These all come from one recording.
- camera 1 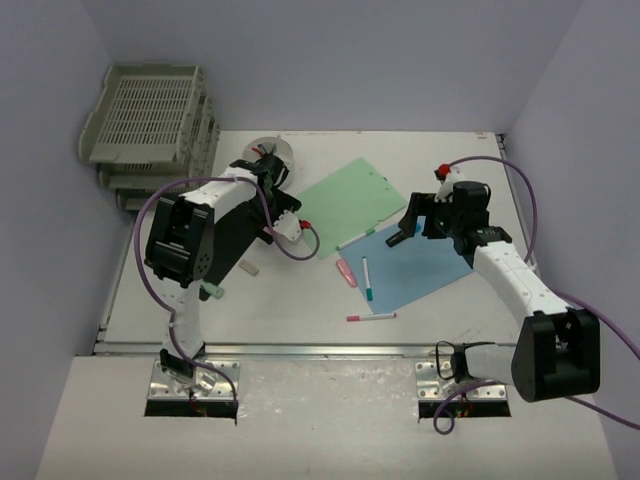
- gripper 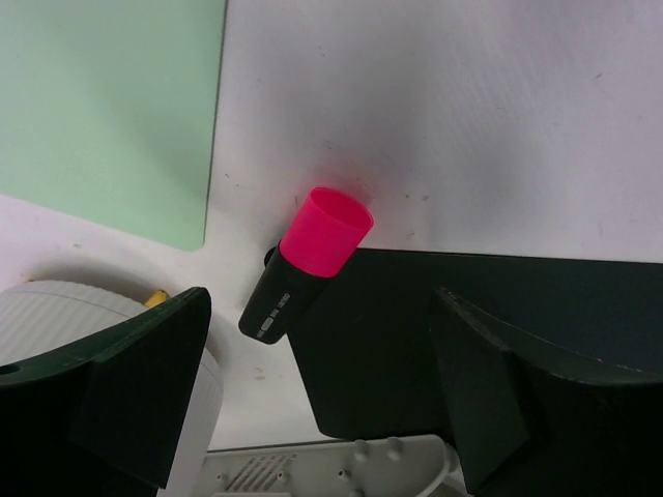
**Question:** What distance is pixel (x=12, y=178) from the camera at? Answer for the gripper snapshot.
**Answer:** The camera is separated from pixel (x=12, y=178) by 17.8 centimetres.

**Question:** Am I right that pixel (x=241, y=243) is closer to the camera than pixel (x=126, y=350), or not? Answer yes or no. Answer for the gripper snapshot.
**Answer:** no

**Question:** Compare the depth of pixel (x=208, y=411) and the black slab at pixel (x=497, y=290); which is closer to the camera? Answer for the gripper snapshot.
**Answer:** Checking pixel (x=208, y=411) against the black slab at pixel (x=497, y=290), the one with less depth is the black slab at pixel (x=497, y=290).

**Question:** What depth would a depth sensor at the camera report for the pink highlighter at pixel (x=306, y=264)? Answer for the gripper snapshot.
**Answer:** The distance from the camera to the pink highlighter at pixel (x=306, y=264) is 16.0 centimetres.

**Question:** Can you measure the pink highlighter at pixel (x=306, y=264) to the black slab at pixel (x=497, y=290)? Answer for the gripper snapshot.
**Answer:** The vector from the pink highlighter at pixel (x=306, y=264) to the black slab at pixel (x=497, y=290) has a length of 8.5 centimetres.

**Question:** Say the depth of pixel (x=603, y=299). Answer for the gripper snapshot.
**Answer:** Pixel (x=603, y=299) lies at roughly 17.0 centimetres from the camera.

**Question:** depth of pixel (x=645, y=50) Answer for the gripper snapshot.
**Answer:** From where the picture was taken, pixel (x=645, y=50) is about 10.5 centimetres away.

